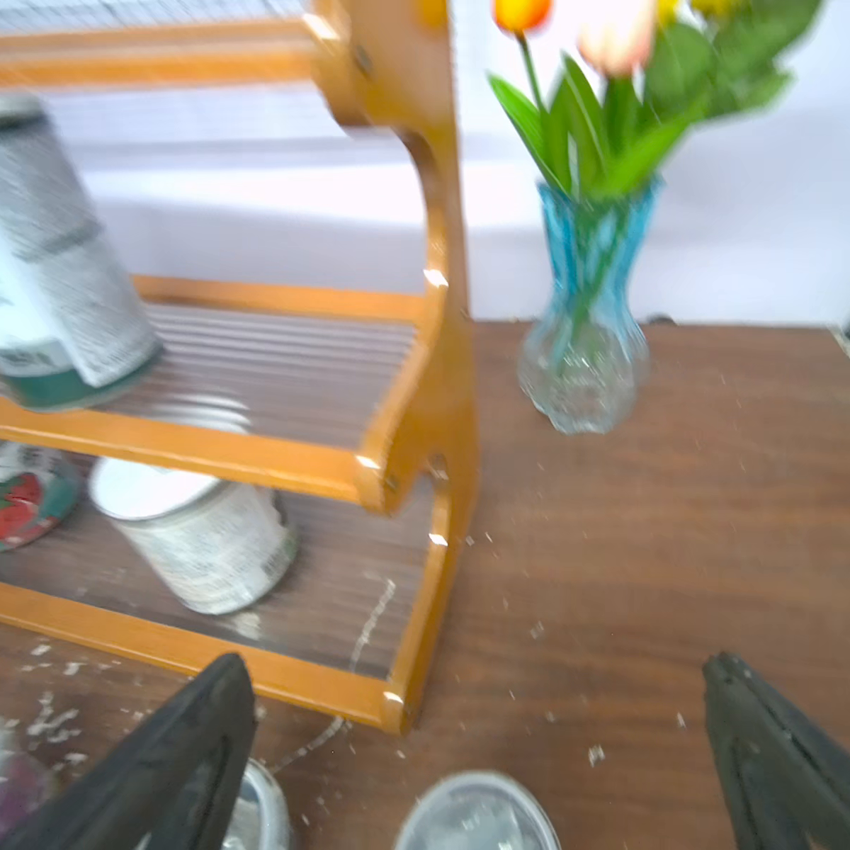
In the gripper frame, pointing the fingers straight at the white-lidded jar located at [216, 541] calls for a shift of 5.9 inches left and 3.9 inches down.
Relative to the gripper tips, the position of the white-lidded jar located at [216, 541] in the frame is higher.
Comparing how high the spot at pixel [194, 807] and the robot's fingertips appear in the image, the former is lower.
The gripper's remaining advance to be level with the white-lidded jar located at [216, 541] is 6.0 inches.
